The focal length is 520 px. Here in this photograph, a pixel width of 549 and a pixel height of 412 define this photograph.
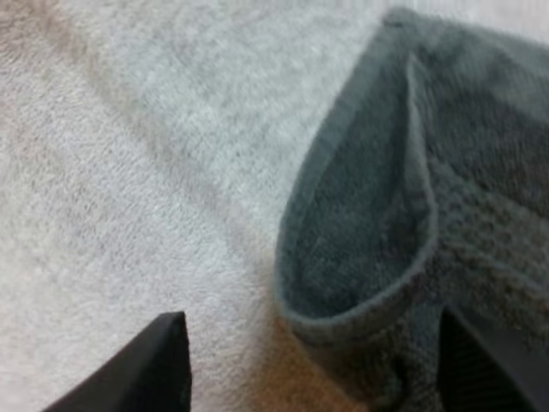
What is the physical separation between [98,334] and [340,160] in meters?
0.128

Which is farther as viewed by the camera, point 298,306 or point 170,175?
point 170,175

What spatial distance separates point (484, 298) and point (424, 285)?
0.015 meters

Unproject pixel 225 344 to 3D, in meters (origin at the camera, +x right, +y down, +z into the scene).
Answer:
(-0.022, 0.051, 0.206)

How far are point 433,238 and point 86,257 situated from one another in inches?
5.64

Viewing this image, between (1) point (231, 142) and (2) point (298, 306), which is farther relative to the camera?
(1) point (231, 142)

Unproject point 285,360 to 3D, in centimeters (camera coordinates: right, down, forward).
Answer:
(0.2, 5.7, 20.3)

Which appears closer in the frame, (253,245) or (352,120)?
(352,120)

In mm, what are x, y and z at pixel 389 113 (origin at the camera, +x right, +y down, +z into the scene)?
(30, -28, 145)

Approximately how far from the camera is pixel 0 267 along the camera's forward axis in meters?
0.219

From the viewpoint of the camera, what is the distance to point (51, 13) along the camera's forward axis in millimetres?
224

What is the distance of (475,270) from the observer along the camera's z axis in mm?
135

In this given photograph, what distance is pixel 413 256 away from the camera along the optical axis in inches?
5.47

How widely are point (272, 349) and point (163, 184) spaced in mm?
79

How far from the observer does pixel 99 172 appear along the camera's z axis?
0.217 metres

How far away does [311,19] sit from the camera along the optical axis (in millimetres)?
210

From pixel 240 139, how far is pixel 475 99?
0.318ft

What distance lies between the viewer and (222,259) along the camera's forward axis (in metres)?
0.208

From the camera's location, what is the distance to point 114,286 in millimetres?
213

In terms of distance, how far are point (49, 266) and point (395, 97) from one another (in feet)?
0.510

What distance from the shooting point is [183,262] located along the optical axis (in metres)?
0.210
